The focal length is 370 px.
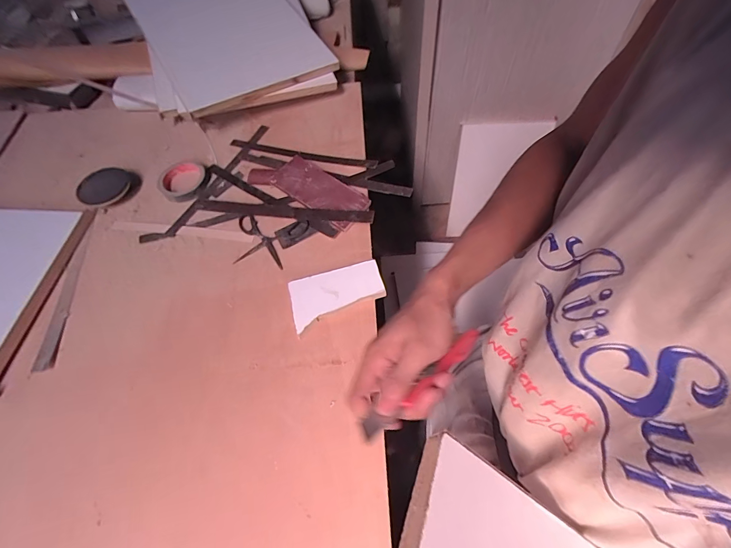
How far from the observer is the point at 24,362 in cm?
55.4

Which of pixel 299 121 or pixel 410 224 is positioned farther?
pixel 410 224

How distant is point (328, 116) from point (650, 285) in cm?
75.2

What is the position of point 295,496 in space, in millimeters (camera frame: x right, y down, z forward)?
(-87, 274, 451)

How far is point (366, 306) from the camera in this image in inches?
22.34

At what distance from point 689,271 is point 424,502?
17.8cm

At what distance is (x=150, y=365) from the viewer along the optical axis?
53.9 centimetres

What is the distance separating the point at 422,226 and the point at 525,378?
1505 millimetres

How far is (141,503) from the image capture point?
0.448m

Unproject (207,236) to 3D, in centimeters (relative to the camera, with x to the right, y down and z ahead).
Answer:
(-28.1, -6.6, 65.2)

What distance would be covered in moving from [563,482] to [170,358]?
1.693ft

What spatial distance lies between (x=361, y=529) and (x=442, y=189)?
138.5 centimetres

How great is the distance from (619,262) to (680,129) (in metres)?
0.067

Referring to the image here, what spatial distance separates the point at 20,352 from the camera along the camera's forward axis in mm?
566

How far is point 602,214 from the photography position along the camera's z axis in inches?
8.57

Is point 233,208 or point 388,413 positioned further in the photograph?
point 233,208

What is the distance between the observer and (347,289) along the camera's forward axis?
571 mm

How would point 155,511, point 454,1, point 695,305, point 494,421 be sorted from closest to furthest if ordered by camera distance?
point 695,305, point 494,421, point 155,511, point 454,1

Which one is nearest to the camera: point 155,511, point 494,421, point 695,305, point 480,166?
point 695,305

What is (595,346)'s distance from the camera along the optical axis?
0.211 metres

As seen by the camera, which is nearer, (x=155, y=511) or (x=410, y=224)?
(x=155, y=511)

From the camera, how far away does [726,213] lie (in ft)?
0.490

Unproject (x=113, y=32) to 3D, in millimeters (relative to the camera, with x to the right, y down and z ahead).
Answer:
(-690, -661, 1006)
